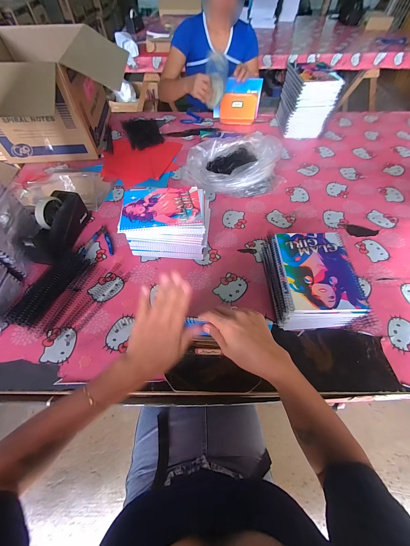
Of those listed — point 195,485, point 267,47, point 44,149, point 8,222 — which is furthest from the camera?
point 267,47

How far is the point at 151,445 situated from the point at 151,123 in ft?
4.03

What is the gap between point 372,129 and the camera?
41.69 inches

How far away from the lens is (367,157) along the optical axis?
92.5 centimetres

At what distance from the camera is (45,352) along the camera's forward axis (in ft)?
1.65

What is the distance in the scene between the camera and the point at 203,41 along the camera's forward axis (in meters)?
1.06

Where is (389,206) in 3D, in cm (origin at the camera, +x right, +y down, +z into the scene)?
(62.5, -22.5, 76.9)

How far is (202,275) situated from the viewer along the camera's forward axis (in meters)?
0.61

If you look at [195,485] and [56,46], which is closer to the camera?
[195,485]

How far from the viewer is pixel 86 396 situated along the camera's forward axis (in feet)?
1.09

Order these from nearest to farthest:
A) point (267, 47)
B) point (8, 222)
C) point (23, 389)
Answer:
point (23, 389), point (8, 222), point (267, 47)

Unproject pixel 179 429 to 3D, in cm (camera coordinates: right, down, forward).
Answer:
(-6.3, 38.6, 56.2)

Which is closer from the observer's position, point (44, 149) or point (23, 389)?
point (23, 389)

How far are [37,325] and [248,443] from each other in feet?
1.90

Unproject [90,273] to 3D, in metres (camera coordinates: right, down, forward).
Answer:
(-0.306, 0.003, 0.607)

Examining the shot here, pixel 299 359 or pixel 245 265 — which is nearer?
pixel 299 359

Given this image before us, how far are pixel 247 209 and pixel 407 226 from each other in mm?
497

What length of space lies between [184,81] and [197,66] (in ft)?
0.69

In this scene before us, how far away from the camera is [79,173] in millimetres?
864

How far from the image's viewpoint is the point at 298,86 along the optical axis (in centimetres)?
88.1

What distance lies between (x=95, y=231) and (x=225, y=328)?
57.5 centimetres

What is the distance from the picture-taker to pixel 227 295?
575 millimetres

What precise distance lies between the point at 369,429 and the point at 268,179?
136.5cm
